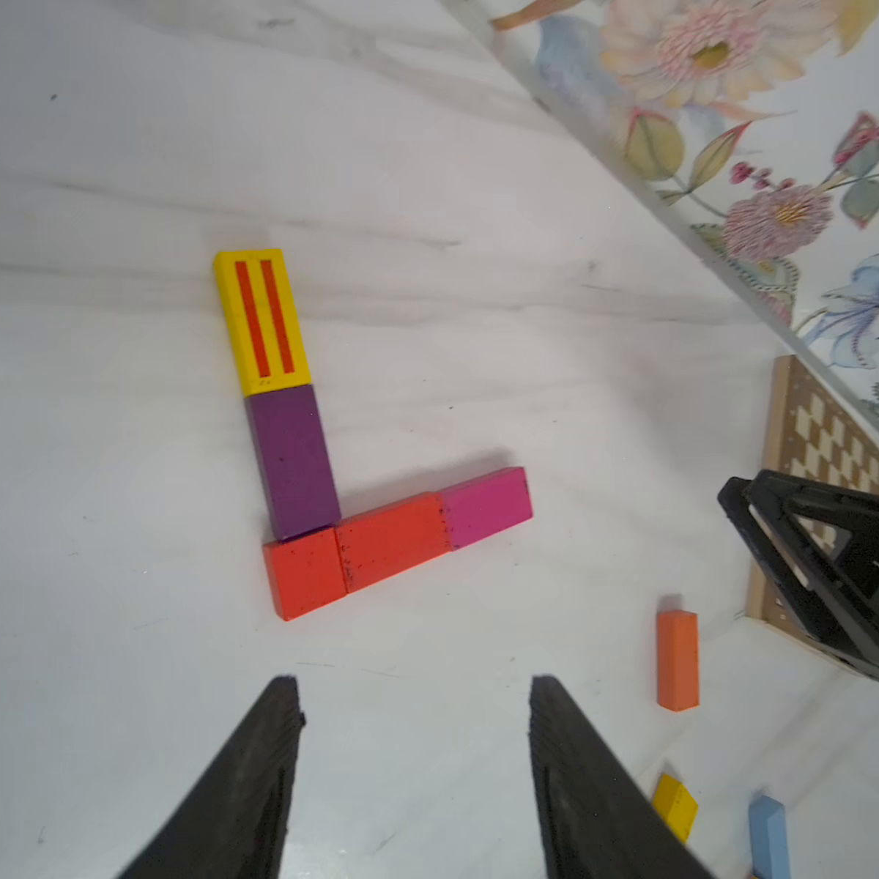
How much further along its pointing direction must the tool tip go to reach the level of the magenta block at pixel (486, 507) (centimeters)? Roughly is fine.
It's 16 cm.
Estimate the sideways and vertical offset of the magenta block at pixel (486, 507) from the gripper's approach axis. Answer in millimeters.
Aligning the claw with the magenta block at pixel (486, 507) in the gripper's own frame takes 37 mm right and 67 mm down.
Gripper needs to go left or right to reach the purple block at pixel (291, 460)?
Pretty sure it's left.
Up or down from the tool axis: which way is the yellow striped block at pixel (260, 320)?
Move the gripper up.
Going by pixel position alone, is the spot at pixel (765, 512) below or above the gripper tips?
In the image, the spot at pixel (765, 512) is above the gripper tips.
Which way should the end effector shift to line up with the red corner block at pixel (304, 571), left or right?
Left, that's it.
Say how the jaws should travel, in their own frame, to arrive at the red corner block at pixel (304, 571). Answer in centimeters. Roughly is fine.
Shift 5 cm left, 6 cm down and 10 cm forward.
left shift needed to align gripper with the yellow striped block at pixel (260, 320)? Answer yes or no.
yes
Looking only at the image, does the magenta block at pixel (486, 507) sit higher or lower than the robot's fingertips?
In the image, the magenta block at pixel (486, 507) appears higher than the robot's fingertips.
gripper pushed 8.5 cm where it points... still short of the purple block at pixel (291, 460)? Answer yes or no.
yes
